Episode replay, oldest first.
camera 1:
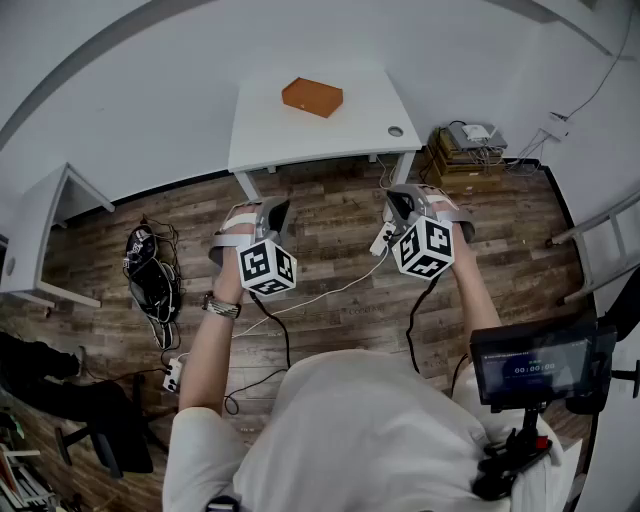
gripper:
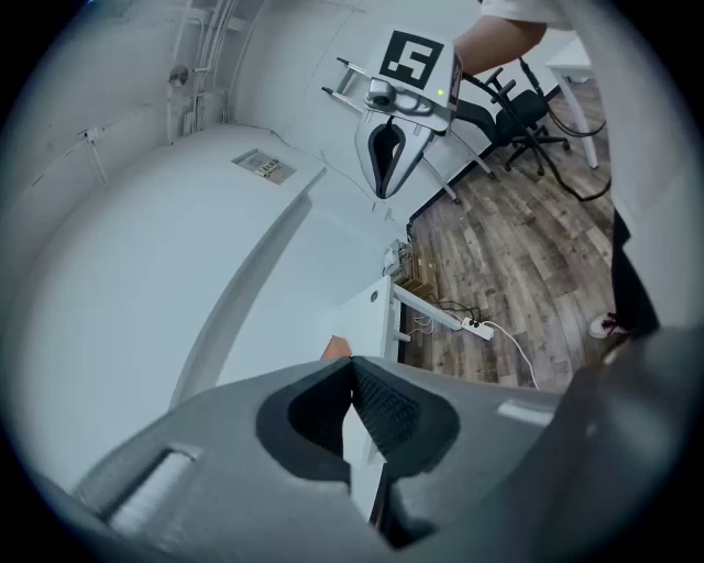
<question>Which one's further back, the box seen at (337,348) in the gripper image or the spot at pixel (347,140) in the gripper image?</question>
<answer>the spot at pixel (347,140) in the gripper image</answer>
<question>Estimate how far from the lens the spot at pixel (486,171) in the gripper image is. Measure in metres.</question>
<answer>1.18m</answer>
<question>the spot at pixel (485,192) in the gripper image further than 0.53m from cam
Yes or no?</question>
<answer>yes</answer>
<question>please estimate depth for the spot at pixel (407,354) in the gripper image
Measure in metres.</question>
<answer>1.32m</answer>
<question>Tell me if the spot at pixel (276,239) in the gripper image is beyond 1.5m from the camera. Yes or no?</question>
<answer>no</answer>
